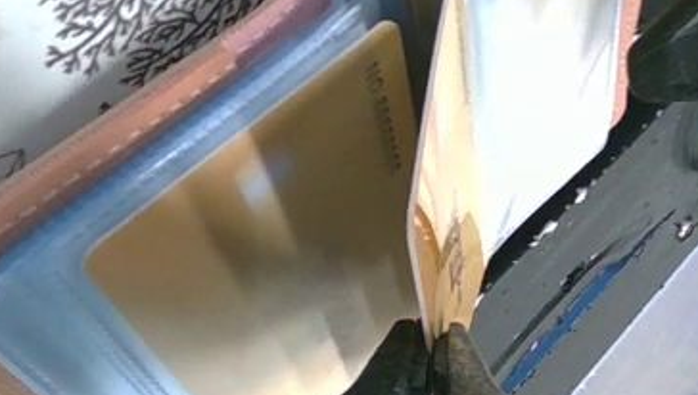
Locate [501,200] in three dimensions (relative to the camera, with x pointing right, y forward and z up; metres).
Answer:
(0.034, 0.178, -0.001)

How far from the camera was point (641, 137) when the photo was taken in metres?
0.248

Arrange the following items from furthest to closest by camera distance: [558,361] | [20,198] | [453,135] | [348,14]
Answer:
[558,361], [453,135], [348,14], [20,198]

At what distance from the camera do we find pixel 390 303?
6.29 inches

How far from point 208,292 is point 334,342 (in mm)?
35

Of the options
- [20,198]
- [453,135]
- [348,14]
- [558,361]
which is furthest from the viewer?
[558,361]

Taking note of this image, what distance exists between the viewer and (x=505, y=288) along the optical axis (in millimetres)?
230

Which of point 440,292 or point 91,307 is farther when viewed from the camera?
point 440,292

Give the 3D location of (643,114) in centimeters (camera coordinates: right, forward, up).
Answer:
(9.0, 24.5, 2.6)

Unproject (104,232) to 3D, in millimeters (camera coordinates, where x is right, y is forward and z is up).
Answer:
(-30, 106, -5)

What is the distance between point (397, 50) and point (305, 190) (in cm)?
2.6

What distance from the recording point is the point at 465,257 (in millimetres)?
153

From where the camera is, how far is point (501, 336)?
246mm

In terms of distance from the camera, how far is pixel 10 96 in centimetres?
10.0

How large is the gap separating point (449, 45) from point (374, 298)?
0.050 meters

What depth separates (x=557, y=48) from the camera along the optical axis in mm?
166

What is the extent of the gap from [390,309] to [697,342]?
1.273ft

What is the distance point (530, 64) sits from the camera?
162 mm

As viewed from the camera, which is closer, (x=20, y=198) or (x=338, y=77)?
(x=20, y=198)

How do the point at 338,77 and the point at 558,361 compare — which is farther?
the point at 558,361

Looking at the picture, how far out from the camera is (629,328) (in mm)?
337

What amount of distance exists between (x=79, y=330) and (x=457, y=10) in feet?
0.246

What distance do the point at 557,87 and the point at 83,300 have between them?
0.355 feet
